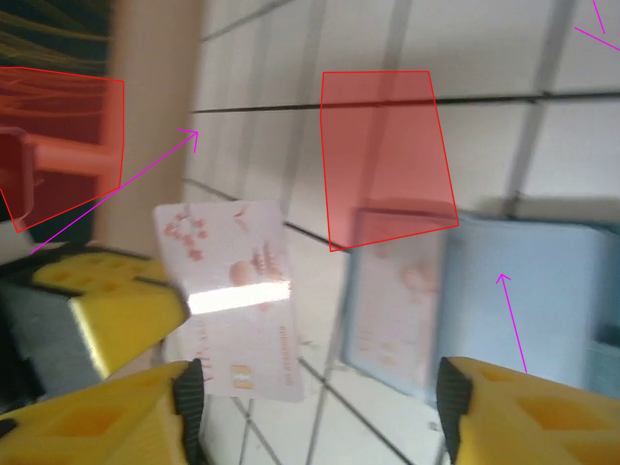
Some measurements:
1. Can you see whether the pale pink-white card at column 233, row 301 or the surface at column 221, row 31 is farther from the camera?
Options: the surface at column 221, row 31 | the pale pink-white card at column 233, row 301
the surface at column 221, row 31
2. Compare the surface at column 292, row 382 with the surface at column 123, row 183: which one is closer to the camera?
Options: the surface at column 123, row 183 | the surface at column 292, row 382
the surface at column 292, row 382
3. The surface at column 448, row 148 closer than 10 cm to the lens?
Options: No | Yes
No
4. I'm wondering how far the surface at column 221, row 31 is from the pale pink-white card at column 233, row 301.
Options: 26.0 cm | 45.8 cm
45.8 cm
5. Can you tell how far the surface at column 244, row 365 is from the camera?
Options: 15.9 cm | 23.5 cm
15.9 cm
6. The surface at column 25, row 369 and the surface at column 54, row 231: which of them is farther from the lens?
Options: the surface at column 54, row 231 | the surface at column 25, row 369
the surface at column 54, row 231
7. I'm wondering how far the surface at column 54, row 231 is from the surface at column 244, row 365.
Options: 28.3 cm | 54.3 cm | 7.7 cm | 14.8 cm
54.3 cm
